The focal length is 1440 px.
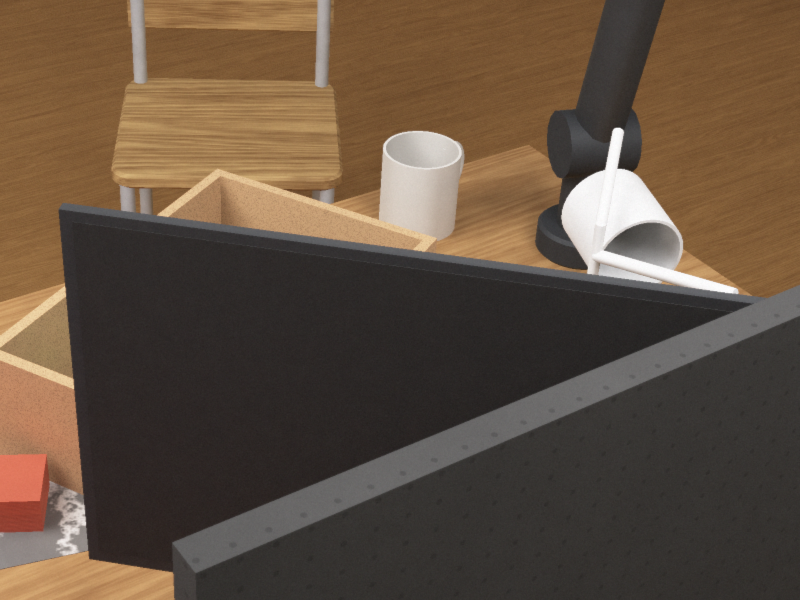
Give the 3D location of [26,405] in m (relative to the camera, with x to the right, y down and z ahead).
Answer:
(-0.326, 0.092, 1.254)

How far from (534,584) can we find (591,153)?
895 millimetres

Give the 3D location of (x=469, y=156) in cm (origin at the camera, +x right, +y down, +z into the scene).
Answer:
(18.3, -37.8, 379.1)

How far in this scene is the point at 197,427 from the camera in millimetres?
1017

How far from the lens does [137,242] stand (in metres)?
0.94

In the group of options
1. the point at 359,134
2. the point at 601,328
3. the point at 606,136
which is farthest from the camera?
the point at 359,134

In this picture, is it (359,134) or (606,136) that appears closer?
(606,136)

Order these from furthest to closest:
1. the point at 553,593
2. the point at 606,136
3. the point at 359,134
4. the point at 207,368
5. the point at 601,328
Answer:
the point at 359,134
the point at 606,136
the point at 207,368
the point at 601,328
the point at 553,593

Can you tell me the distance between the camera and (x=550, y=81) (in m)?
4.19

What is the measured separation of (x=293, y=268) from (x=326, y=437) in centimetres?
14.0

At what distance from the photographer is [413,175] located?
1610 millimetres

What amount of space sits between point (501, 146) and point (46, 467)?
2.70 meters

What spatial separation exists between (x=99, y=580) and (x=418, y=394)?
388mm

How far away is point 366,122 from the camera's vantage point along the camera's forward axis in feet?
12.84

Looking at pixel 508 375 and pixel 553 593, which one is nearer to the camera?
pixel 553 593

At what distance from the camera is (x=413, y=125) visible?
3915mm

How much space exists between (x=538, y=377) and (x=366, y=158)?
283.9 cm

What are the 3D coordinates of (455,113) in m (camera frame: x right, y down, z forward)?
(0.154, -0.517, 3.989)

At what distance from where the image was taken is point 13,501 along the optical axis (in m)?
1.22

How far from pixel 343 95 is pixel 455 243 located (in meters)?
2.44

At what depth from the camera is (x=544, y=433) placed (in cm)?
66.2

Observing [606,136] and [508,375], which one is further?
[606,136]

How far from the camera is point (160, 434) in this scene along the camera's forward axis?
40.41 inches
